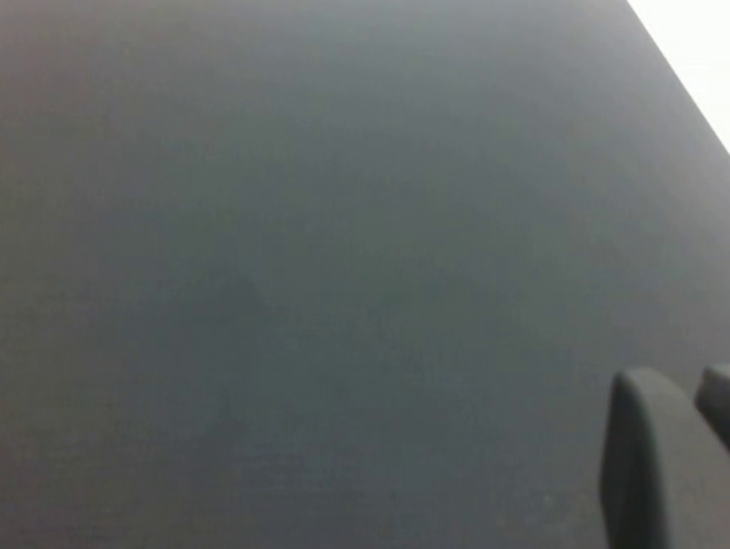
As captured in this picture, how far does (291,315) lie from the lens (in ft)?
0.938

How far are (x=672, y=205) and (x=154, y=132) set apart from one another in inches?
8.62

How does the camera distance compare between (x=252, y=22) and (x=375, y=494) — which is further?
(x=252, y=22)

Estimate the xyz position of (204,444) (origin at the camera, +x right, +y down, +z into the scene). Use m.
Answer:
(-0.045, 0.047, 0.243)

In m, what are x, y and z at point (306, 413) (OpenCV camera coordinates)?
(-0.017, 0.041, 0.257)

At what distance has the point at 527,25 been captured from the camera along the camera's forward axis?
0.497 meters

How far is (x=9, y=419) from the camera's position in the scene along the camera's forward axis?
0.240 meters

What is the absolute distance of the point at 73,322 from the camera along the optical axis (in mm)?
269

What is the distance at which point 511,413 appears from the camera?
27.3 cm

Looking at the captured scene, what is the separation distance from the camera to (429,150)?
37.6 cm

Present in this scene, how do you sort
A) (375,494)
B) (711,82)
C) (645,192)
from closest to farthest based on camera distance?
(375,494) < (645,192) < (711,82)

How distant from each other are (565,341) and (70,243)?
0.170 meters

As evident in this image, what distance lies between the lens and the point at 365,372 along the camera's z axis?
0.274 meters

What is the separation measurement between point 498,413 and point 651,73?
0.283m

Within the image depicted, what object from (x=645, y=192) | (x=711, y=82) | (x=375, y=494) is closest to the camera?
(x=375, y=494)

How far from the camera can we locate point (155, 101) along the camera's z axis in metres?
0.365

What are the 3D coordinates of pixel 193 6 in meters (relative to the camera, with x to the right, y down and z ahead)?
(-0.085, -0.133, 0.436)

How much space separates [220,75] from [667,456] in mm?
333

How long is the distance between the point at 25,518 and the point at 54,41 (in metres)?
0.239

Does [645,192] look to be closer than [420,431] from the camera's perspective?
No

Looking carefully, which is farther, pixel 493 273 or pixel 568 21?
pixel 568 21

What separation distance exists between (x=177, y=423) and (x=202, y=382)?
0.65 inches

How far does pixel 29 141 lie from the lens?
33.0 centimetres
